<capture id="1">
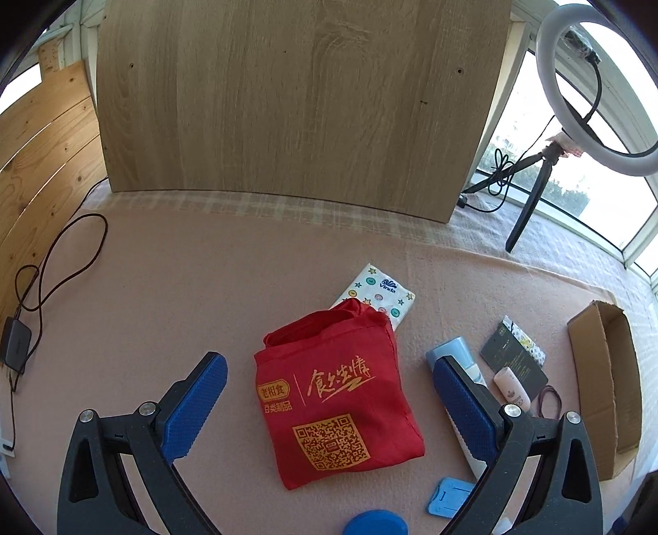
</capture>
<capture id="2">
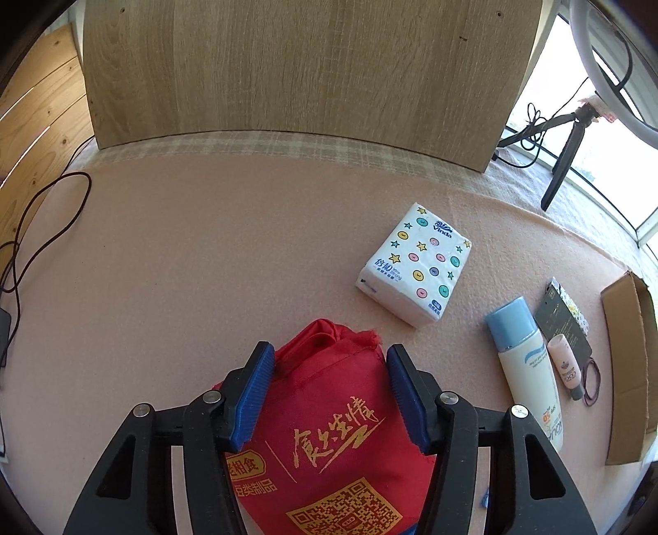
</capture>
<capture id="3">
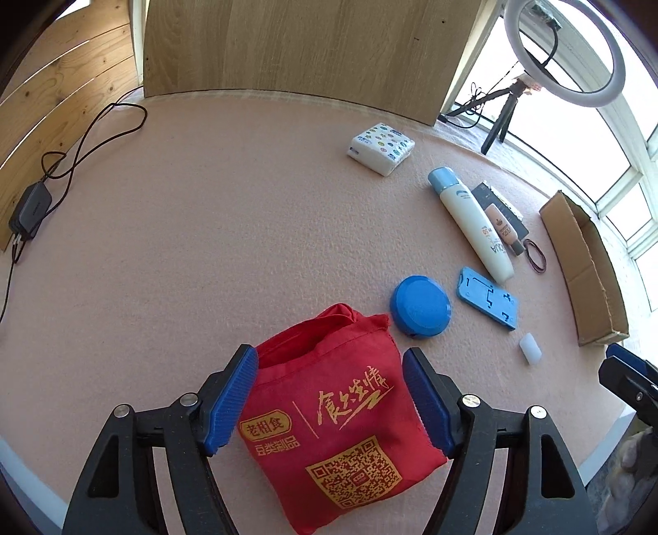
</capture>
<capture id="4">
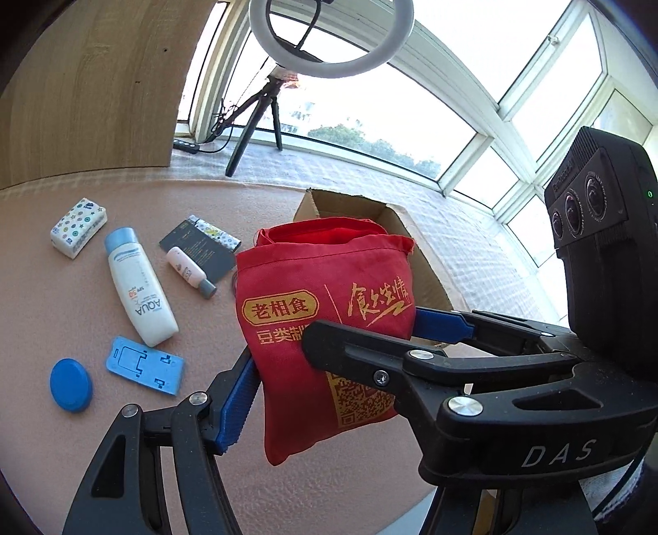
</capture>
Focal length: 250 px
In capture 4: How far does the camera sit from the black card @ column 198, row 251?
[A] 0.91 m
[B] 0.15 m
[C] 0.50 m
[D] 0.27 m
D
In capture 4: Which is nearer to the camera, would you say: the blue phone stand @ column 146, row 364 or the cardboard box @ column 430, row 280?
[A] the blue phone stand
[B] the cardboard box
A
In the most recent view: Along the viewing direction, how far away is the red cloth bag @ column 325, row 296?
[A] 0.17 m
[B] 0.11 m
B
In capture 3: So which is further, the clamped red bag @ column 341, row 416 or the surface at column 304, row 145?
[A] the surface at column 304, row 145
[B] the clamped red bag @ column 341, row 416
A
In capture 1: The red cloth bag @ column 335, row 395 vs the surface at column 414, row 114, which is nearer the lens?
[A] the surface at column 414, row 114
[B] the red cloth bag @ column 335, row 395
B
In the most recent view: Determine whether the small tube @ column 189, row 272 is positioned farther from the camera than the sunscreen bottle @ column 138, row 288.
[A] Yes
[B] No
A
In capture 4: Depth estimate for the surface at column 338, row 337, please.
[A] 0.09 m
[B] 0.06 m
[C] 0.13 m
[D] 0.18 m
A
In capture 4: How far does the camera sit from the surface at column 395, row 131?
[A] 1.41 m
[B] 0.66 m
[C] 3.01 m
B
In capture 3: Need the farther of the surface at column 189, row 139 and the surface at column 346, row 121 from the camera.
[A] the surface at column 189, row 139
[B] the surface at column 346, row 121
B
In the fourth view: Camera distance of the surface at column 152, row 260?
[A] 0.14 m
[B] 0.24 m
B
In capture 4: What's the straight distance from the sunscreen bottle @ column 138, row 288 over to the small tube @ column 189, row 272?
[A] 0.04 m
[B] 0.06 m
B
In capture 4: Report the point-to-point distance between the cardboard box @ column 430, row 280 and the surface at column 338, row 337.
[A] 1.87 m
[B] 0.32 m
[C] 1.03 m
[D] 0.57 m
B
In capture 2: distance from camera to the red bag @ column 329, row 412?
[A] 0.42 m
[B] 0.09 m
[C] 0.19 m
B
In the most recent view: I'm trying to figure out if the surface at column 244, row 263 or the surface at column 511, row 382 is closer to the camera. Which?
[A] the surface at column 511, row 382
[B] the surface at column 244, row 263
A
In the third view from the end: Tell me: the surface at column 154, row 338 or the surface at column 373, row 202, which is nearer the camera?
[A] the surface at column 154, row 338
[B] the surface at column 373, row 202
A
